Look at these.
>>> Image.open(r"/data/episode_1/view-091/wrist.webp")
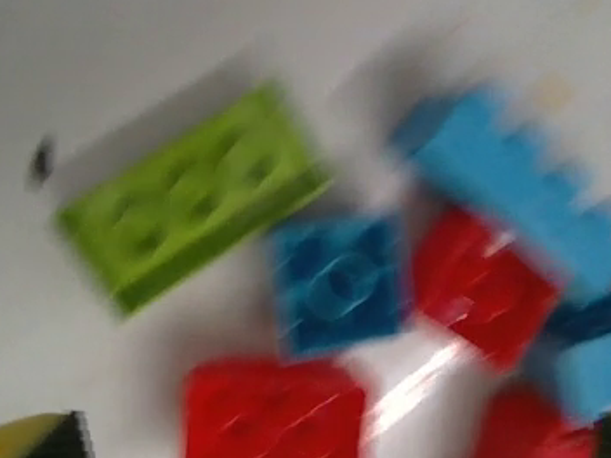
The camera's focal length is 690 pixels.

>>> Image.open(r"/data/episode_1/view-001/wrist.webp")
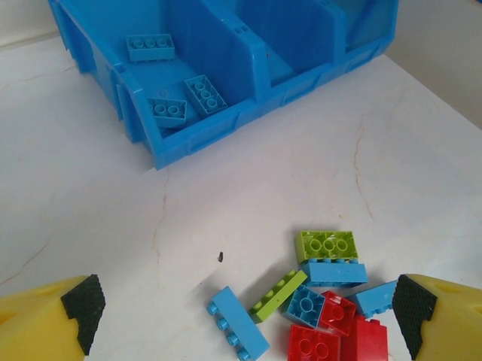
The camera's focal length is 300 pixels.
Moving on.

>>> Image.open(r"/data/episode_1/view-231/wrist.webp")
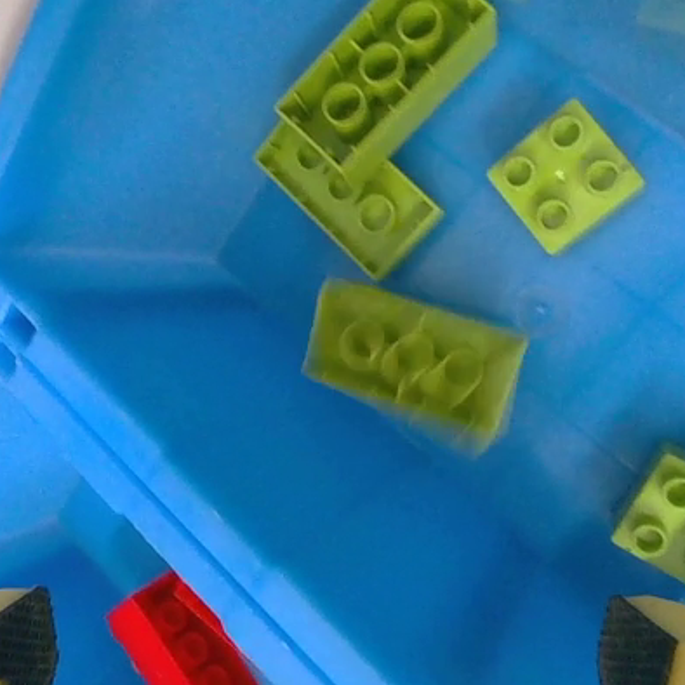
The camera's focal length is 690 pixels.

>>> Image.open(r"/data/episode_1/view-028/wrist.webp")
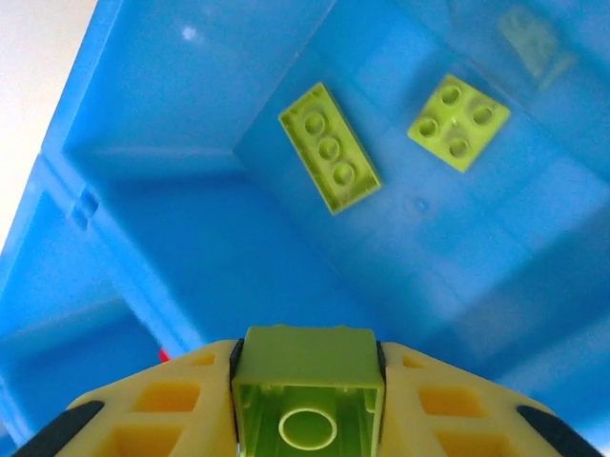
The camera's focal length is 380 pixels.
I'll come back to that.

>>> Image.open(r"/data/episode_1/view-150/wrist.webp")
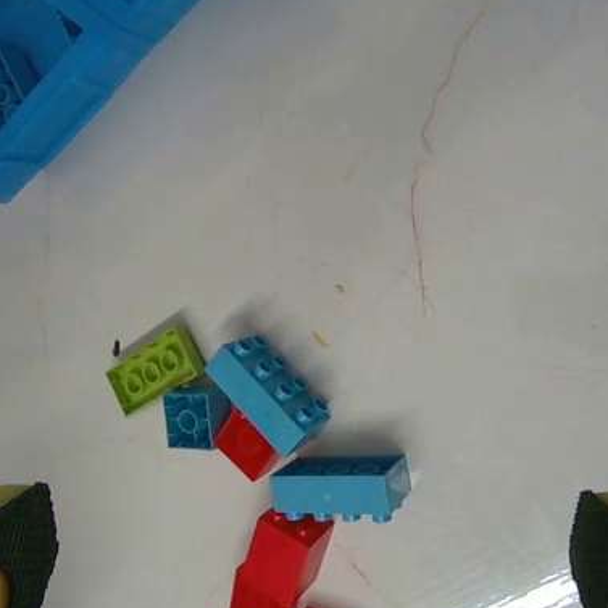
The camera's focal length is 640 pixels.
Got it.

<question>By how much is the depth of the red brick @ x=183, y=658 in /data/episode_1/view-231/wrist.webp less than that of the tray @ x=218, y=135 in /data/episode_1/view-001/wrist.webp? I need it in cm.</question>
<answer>9.0</answer>
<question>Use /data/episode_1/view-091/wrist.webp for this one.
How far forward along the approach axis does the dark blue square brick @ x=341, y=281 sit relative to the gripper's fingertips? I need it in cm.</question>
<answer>7.7</answer>
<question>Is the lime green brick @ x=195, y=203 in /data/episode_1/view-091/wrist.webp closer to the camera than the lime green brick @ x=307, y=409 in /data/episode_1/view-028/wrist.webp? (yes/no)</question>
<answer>no</answer>
